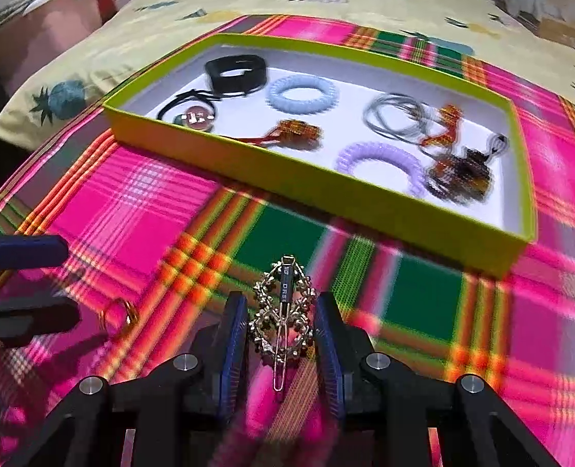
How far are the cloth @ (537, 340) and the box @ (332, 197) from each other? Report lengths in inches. Around 5.3 inches.
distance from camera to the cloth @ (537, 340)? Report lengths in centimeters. I'd estimate 11.7 centimeters.
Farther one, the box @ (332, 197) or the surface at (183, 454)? I'd go with the box @ (332, 197).
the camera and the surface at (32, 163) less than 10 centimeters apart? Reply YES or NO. NO.
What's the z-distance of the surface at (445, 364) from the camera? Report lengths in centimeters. 11.8 centimeters from the camera.
